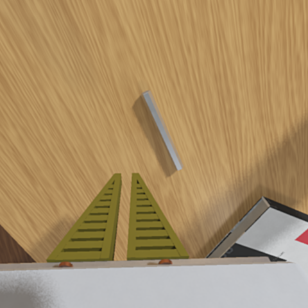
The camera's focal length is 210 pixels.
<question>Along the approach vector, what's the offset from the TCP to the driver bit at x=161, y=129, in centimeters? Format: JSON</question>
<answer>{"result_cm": 3.5}</answer>
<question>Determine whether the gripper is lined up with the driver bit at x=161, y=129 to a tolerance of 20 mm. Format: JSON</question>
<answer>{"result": false}</answer>
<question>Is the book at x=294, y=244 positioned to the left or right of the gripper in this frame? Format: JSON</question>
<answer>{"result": "right"}</answer>
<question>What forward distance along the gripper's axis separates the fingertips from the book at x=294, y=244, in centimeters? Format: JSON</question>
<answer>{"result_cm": 2.6}</answer>
